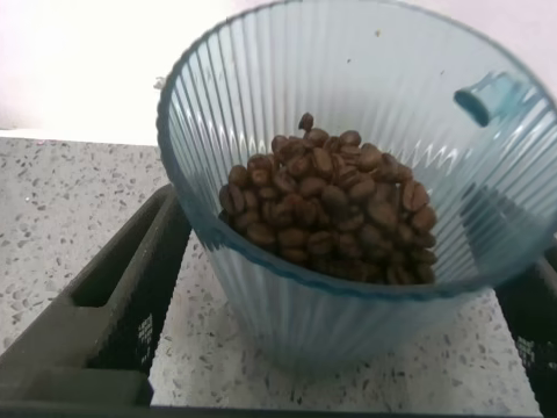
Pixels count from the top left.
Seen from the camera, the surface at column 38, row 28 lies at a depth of 168 mm.
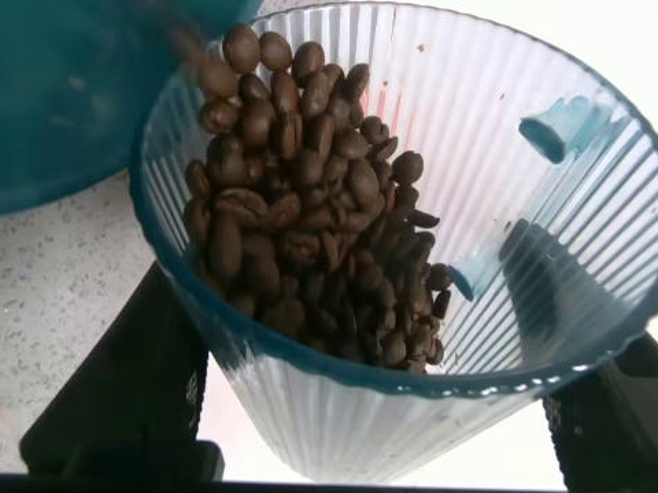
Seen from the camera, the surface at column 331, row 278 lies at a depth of 110 mm.
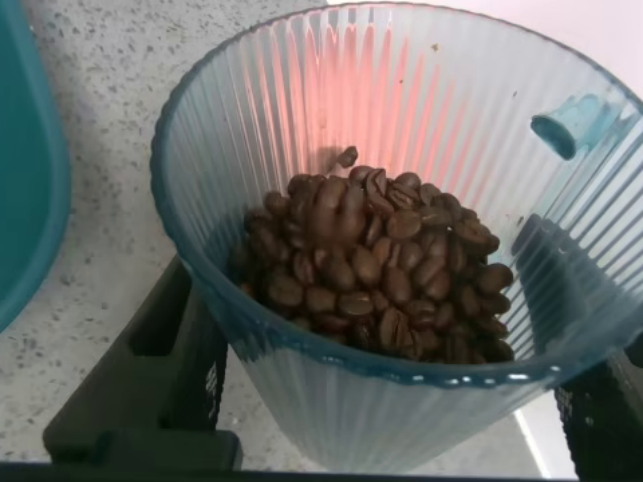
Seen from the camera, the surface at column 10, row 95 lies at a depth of 140 mm.
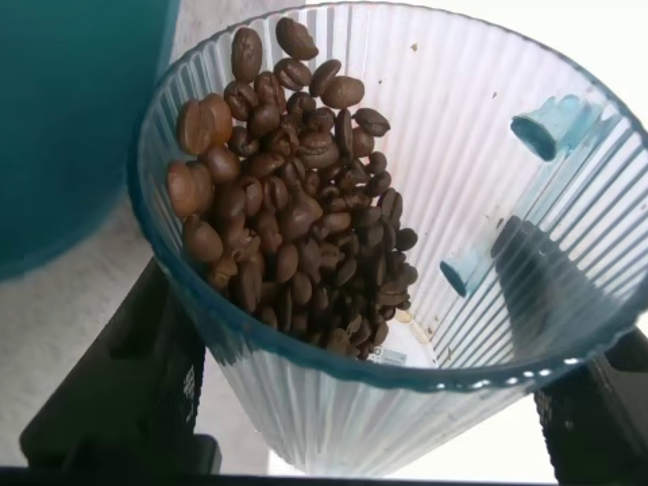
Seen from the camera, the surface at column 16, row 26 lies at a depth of 160 mm.
